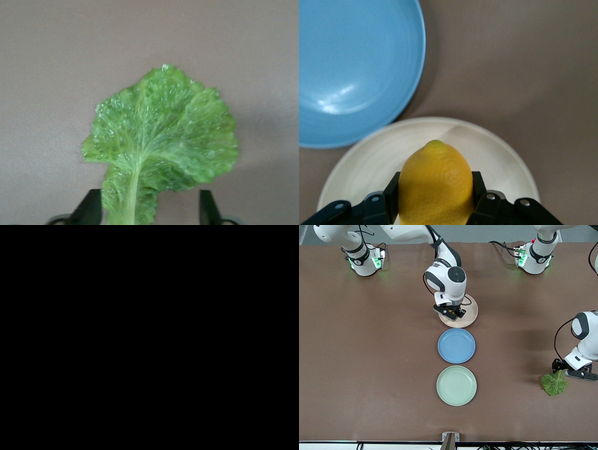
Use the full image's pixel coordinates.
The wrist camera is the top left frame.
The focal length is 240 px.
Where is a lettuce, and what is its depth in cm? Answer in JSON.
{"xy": [163, 140], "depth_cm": 20.2}
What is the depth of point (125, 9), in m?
0.232
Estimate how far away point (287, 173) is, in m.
0.218
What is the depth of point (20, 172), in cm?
21.9
